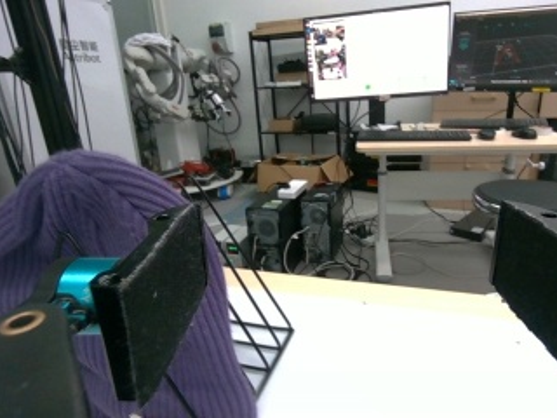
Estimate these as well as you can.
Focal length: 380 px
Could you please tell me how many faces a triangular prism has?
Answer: A triangular prism has five faces.
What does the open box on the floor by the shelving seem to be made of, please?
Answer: The open box seems to be made of cardboard.
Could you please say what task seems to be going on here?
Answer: Handling a knitted hat
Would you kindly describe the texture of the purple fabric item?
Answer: Ribbed knit
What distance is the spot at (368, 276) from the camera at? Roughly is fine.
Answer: 1.74m
